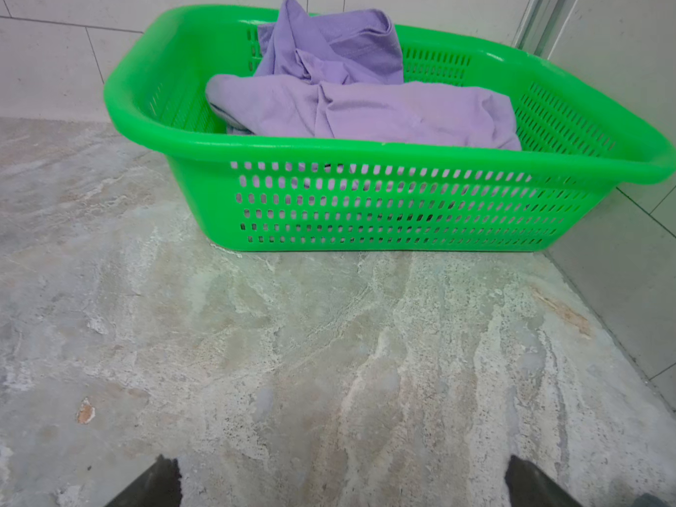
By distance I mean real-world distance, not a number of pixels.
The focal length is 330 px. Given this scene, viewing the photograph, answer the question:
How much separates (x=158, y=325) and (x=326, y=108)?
21.3cm

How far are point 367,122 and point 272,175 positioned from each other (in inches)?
5.51

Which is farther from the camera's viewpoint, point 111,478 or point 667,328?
point 667,328

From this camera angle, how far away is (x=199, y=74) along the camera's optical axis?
0.325 m

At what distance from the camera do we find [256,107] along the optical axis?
310mm

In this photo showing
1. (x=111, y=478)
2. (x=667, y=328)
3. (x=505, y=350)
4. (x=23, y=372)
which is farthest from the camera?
(x=667, y=328)

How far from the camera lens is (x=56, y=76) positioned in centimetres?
34.9

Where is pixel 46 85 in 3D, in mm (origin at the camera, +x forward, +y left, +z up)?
(352, 291, 156)

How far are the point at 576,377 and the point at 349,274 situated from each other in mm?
167

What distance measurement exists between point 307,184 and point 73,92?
0.319 metres

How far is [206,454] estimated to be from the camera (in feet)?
0.509

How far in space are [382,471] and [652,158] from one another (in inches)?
10.33

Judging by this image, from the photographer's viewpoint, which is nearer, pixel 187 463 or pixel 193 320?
pixel 187 463

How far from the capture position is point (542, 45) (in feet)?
1.264

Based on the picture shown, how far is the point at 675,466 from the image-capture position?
0.579ft

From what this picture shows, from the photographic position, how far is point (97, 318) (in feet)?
0.664

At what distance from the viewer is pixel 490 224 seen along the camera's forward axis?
25.4 cm

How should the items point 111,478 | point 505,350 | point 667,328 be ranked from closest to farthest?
point 111,478, point 505,350, point 667,328

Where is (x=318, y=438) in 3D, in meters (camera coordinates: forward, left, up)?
(0.166, 0.010, -0.091)

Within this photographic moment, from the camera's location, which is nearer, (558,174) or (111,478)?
(111,478)

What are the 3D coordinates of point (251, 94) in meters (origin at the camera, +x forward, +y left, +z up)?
(0.310, 0.078, 0.131)

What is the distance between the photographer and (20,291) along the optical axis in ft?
0.688

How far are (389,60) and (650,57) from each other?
0.217 meters
